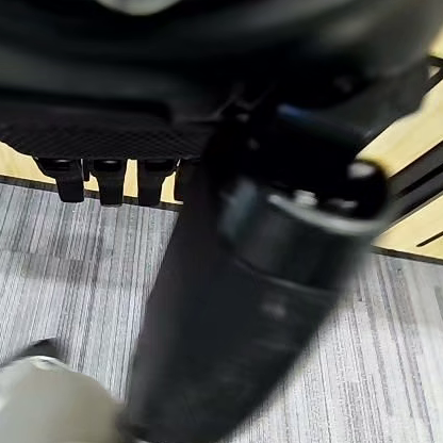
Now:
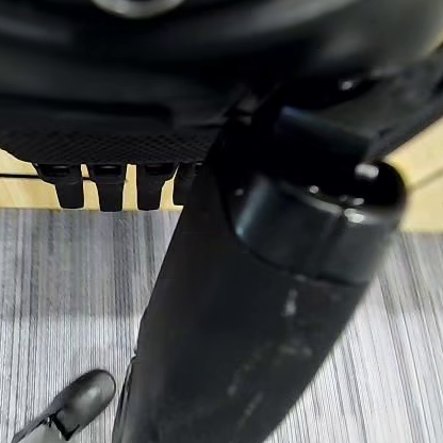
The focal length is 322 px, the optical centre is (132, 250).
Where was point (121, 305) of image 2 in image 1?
hidden
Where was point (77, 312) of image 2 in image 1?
hidden
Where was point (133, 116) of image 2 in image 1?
on the gripper
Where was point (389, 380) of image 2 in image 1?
out of view
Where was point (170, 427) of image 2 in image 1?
on the gripper
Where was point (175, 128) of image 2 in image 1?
on the gripper
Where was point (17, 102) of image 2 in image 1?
on the gripper
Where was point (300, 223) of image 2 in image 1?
on the gripper
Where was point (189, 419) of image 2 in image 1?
on the gripper
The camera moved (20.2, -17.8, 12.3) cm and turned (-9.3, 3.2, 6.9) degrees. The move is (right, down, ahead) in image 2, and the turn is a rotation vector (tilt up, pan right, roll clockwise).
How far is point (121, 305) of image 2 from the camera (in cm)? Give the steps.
In image 1: hidden, so can't triangulate
Estimated depth ~ 65.7 cm
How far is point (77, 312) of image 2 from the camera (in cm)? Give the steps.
In image 1: hidden, so can't triangulate
Estimated depth ~ 64.2 cm
